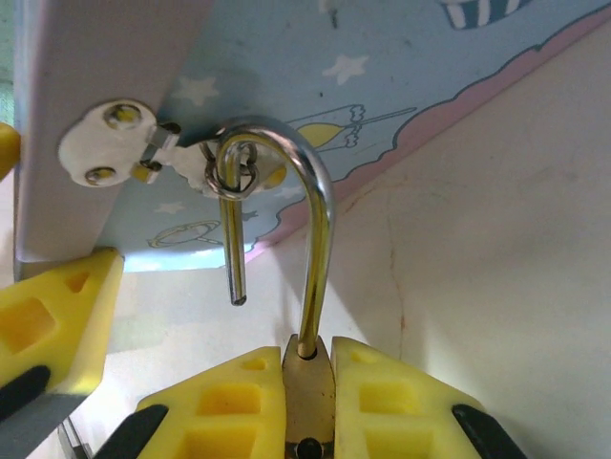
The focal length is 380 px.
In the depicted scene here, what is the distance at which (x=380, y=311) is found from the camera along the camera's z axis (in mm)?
98

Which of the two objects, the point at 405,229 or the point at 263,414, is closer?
the point at 263,414

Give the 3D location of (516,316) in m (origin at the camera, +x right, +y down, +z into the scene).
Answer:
(0.041, 0.017, 0.072)

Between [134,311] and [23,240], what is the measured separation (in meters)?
0.22

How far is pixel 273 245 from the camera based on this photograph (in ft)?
0.45

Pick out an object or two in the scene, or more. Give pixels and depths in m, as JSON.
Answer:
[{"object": "brass padlock", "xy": [306, 402], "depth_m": 0.079}]

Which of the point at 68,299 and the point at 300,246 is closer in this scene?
the point at 68,299

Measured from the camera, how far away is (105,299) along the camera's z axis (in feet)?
0.32

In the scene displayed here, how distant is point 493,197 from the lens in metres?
0.07

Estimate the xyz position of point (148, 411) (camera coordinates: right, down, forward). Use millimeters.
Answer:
(-26, 30, 62)

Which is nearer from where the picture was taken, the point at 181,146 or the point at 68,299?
the point at 181,146

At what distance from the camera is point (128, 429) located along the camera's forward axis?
0.06 meters

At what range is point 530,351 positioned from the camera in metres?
0.07

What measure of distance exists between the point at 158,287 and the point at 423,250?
0.19 m

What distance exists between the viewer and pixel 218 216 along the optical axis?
100 mm

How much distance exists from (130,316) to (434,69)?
0.29m

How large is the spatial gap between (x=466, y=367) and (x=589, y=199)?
41mm

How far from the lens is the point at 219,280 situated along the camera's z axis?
0.17 metres
